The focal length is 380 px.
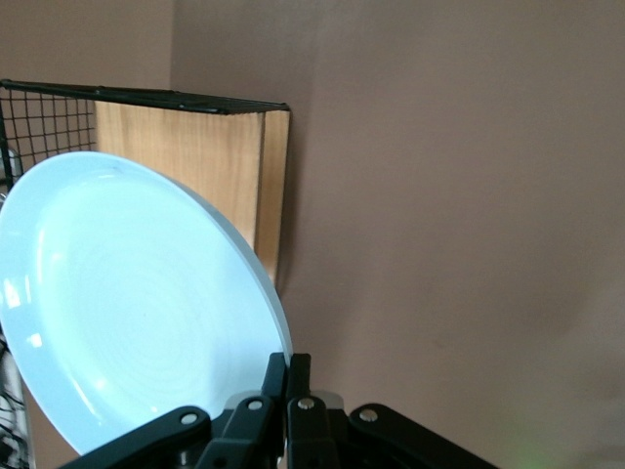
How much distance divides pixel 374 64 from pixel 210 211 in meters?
0.369

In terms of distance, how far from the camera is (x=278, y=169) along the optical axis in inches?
18.67

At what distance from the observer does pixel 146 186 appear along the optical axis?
0.529ft

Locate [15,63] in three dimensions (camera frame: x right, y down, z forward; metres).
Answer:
(-0.384, -0.221, 0.480)

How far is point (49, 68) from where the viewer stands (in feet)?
1.570

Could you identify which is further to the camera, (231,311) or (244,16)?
(244,16)

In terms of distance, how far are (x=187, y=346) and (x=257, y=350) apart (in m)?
0.043

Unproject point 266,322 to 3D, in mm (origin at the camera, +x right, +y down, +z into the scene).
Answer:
(-21, 37, 162)

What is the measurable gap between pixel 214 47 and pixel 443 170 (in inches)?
12.55

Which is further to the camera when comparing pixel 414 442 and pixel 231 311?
pixel 231 311

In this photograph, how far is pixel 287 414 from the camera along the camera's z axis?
117mm

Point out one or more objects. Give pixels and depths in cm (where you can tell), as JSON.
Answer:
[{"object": "basket", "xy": [146, 97]}, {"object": "plate", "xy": [127, 303], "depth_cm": 19.4}]

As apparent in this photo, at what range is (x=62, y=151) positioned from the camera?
511mm

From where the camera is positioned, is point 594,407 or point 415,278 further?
point 594,407

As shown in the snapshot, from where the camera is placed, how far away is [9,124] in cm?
50.7

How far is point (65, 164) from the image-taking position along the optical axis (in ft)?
0.523

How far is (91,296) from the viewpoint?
200 millimetres
